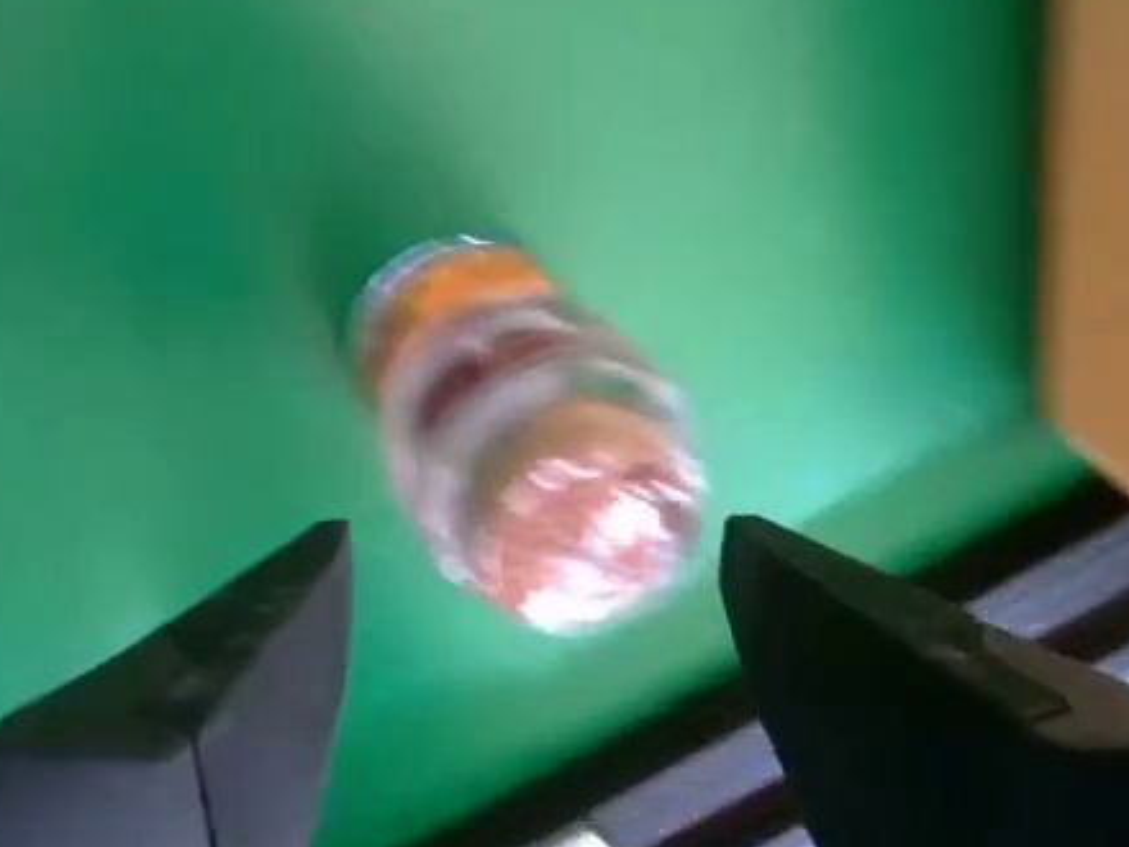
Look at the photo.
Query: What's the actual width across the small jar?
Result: 3.9 cm
